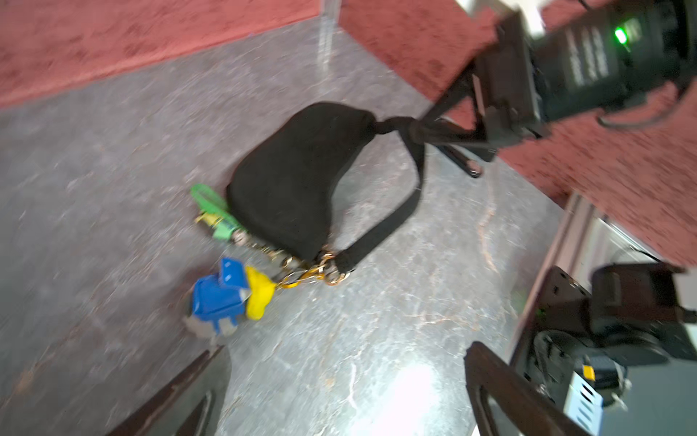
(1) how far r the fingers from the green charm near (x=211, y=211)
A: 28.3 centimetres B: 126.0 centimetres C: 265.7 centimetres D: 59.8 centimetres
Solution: A
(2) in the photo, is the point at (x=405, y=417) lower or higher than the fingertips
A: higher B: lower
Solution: B
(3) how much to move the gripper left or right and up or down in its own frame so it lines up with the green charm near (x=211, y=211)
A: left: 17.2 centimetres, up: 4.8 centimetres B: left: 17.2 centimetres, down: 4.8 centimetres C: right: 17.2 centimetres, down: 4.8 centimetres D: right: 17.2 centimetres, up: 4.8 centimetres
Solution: B
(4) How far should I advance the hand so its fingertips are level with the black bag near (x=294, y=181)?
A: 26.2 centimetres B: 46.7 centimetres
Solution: A
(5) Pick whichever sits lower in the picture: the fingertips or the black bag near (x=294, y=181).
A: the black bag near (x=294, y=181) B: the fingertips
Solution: B
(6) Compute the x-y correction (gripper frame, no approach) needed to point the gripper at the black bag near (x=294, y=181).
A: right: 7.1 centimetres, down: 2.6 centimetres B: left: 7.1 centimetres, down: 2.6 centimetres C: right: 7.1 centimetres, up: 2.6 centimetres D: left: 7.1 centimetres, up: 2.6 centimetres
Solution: B
